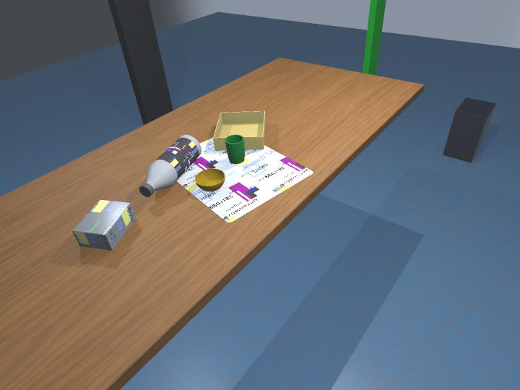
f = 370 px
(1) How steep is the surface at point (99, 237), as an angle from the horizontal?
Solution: About 89 deg
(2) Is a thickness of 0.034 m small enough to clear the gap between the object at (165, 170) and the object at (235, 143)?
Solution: Yes
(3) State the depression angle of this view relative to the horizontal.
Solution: About 38 deg
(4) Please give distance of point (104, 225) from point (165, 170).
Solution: About 0.187 m
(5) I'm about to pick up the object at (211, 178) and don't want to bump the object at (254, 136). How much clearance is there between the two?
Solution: About 0.123 m
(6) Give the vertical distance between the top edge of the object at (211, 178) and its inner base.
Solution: About 0.022 m
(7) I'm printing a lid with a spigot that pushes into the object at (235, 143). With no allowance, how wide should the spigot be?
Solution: About 0.041 m
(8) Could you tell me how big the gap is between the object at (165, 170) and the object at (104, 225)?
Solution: About 0.050 m
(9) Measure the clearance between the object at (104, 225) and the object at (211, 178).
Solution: About 0.152 m
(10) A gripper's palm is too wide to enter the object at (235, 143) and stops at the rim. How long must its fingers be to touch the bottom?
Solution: About 0.059 m
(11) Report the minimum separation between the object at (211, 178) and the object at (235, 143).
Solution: About 0.063 m
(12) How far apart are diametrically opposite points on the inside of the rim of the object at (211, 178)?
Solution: About 0.068 m
